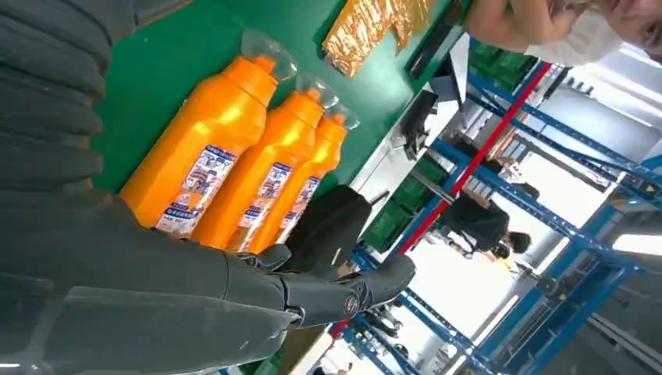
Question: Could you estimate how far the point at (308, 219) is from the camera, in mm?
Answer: About 686 mm.

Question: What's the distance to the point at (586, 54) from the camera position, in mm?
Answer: Roughly 786 mm from the viewpoint.

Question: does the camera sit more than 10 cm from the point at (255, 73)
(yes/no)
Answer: Yes.

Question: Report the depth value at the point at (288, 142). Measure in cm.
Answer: 39.5 cm from the camera.

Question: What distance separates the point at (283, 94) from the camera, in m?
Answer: Somewhere near 0.415 m.

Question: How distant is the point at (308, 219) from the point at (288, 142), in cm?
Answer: Looks like 31.3 cm.

